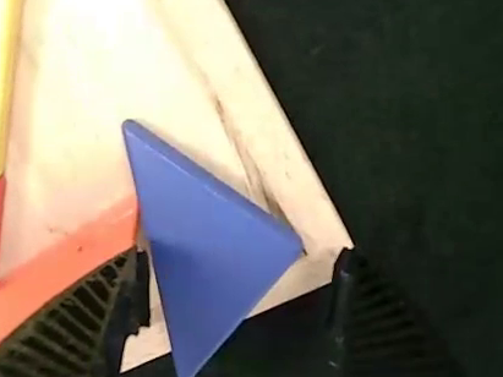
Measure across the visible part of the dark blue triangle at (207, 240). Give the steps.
Physical span ≈ 3.2 cm
Opposite edges: (152, 254), (281, 223)
Span in pixels = √((281 − 152)² + (254 − 223)²) = 133 px
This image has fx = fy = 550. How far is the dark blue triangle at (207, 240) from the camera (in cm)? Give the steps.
Depth = focal length × physical span / span in pixels = 550 × 3.2 / 133 = 13.2 cm
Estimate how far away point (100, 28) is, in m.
0.116
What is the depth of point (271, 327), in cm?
15.3
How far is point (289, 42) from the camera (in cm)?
11.9
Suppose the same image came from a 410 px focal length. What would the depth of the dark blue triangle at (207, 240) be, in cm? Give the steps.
Depth = focal length × physical span / span in pixels = 410 × 3.2 / 133 = 9.9 cm
